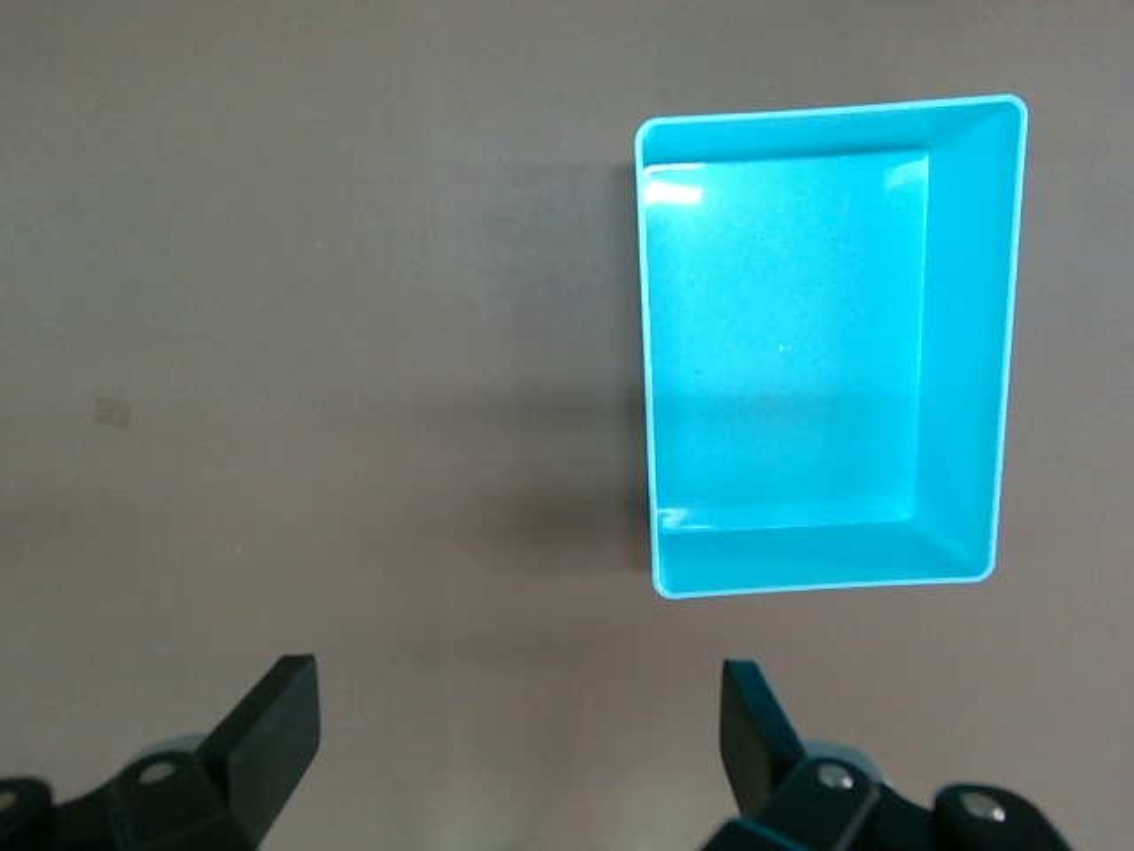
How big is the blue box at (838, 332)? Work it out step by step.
Physical span ≈ 32.0 cm
Opposite edges: (829, 108), (849, 586)
Apparent span = √((849 - 829)² + (586 - 108)²) = 478 px
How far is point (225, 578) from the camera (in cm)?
59.7
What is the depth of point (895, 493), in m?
0.568
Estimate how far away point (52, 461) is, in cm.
57.8
